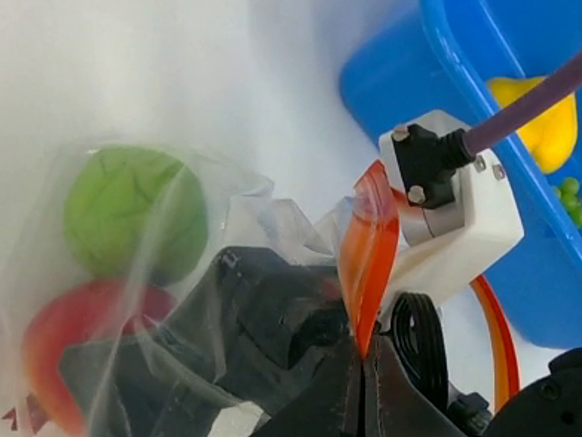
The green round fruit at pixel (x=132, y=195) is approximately 0.075 m in width.
